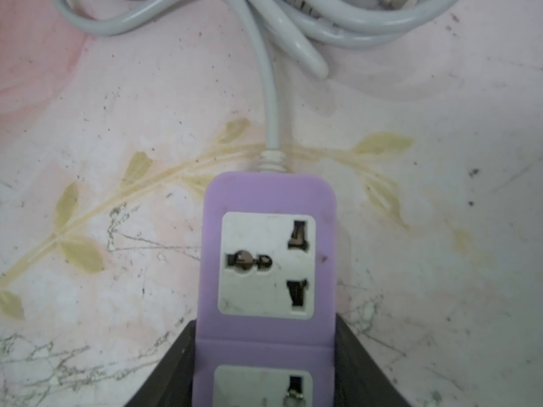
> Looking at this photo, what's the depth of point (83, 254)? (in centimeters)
about 12.1 centimeters
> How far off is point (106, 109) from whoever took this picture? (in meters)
about 0.126 meters
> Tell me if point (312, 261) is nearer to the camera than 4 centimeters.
no
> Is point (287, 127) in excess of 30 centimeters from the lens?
no
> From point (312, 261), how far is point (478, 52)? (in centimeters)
about 12.7 centimeters
